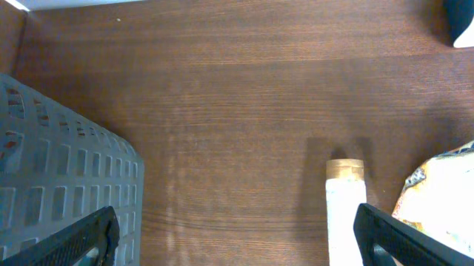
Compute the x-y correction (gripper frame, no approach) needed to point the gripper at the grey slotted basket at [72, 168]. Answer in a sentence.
You'd move 15.1 centimetres to the left and 5.4 centimetres down.

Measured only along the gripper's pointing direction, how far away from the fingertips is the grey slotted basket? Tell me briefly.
11.2 centimetres in the pointing direction.

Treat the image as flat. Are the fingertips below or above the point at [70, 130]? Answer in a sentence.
The fingertips appear below the point at [70, 130] in the image.

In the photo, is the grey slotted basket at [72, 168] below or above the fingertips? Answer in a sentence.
The grey slotted basket at [72, 168] appears above the fingertips in the photo.

